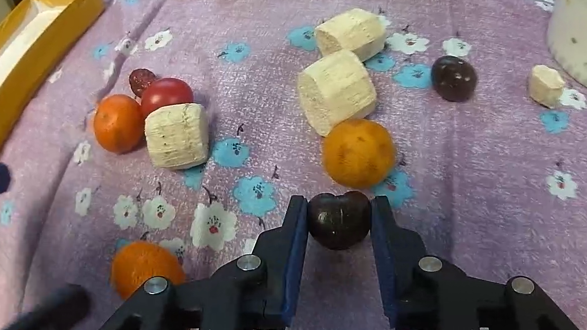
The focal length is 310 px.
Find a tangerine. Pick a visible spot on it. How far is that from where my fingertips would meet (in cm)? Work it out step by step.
Where the fingertips would meet: at (337, 210), depth ≈ 12.9 cm
Tangerine: at (358, 153), depth ≈ 12.6 cm
Ahead = object depth - fingertip depth = 12.6 - 12.9 = -0.3 cm
Right of the fingertips ≈ 0.9 cm
Down from the fingertips ≈ -2.5 cm
Total distance = sqrt(ahead^2 + right^2 + down^2) = sqrt((-0.3)^2 + 0.9^2 + (-2.5)^2) = 2.7 cm
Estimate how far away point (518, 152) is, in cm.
14.8
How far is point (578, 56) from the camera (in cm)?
16.6
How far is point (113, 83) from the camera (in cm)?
19.3
